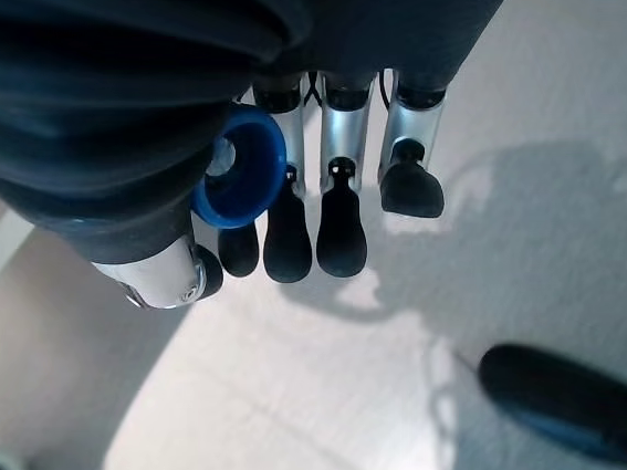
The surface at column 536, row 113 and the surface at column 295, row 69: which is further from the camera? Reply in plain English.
Farther: the surface at column 536, row 113
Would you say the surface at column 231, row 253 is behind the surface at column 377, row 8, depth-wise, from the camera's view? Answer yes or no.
yes
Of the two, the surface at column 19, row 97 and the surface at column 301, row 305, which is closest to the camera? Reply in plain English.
The surface at column 19, row 97, I think.
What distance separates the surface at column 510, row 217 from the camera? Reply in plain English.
374 mm, roughly.
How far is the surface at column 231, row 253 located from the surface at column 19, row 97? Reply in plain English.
It's about 96 mm.
